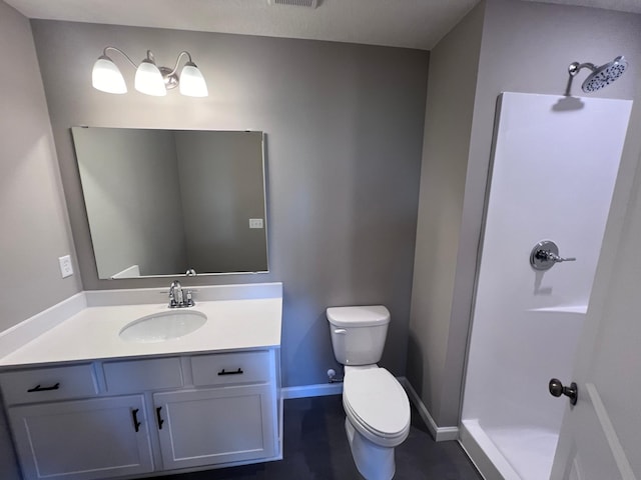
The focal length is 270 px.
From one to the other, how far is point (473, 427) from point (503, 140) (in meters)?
1.57

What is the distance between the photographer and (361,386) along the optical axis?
1.48m

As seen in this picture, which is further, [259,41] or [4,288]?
[259,41]

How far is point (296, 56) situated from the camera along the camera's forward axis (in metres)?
1.53

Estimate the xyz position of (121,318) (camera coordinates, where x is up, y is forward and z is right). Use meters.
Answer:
(-0.44, 1.50, -1.11)

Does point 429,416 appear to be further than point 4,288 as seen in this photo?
Yes

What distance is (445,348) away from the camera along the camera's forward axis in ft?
4.99

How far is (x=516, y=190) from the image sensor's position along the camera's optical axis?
1.32 m

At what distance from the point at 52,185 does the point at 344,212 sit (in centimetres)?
161

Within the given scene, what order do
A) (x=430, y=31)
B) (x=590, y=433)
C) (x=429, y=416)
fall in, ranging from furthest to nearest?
(x=429, y=416), (x=430, y=31), (x=590, y=433)

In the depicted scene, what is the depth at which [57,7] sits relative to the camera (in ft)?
4.09

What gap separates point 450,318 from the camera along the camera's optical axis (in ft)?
4.81

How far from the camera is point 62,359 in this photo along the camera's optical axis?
1144 mm

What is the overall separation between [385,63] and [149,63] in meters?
1.25

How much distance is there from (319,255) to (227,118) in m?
0.99

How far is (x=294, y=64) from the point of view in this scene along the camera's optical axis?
153 cm

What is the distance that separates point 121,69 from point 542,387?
2.95 metres

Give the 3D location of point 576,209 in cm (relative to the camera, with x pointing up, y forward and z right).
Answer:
(16, 136, 130)

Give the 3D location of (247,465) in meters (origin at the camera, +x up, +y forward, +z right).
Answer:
(-1.23, 1.46, -0.40)

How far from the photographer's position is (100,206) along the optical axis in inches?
60.4

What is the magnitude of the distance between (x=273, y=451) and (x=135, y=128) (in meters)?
1.90

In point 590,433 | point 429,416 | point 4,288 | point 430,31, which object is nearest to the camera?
point 590,433

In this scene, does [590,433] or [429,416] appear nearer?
[590,433]
